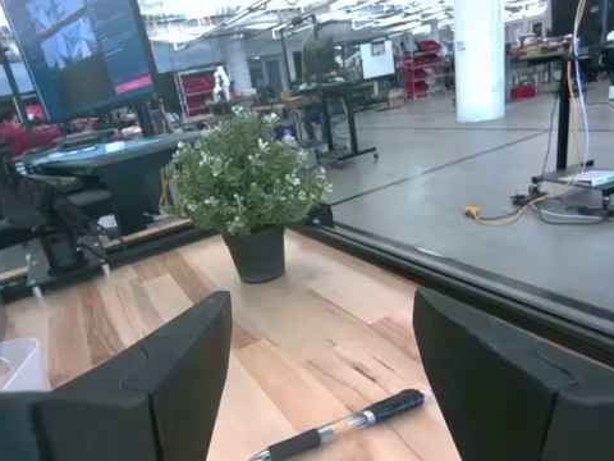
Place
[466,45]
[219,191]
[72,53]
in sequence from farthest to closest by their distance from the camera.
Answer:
[466,45] → [72,53] → [219,191]

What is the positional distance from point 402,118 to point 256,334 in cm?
560.0

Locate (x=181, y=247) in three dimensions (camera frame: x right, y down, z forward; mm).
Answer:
(-229, 31, 739)

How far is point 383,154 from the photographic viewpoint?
5.211 m

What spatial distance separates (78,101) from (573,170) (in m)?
3.339

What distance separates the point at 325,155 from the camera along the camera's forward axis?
5043mm

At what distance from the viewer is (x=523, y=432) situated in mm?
67

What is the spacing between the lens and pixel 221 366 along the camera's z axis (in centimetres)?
9.4

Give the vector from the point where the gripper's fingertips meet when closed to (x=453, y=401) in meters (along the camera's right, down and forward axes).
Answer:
(0.026, 0.017, -0.022)

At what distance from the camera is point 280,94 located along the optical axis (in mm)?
4817

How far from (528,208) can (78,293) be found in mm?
3026

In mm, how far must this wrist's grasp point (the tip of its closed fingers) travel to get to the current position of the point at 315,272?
459

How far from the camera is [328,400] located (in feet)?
1.111

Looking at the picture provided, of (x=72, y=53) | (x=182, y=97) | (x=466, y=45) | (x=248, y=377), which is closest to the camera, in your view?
(x=248, y=377)

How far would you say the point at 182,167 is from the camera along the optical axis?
0.493 m

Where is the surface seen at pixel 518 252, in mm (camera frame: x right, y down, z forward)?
(1186, 127, 2395)

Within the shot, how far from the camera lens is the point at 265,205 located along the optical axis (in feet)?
1.578

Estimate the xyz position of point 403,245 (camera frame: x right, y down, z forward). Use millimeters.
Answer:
(619, 96, 2729)

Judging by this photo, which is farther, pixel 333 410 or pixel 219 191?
pixel 219 191

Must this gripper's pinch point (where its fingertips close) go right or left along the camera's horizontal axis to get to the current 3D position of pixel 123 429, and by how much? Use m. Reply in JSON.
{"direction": "left", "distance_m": 0.026}

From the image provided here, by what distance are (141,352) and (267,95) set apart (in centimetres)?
497.9

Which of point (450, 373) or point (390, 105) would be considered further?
point (390, 105)

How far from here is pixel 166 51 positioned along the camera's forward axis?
4.550 meters

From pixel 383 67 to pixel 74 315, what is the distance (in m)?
5.135

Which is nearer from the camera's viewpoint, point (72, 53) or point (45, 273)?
point (45, 273)

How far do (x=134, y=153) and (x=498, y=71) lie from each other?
5.066 meters

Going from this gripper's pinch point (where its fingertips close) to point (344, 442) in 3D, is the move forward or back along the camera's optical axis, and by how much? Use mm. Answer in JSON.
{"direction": "forward", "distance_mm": 188}
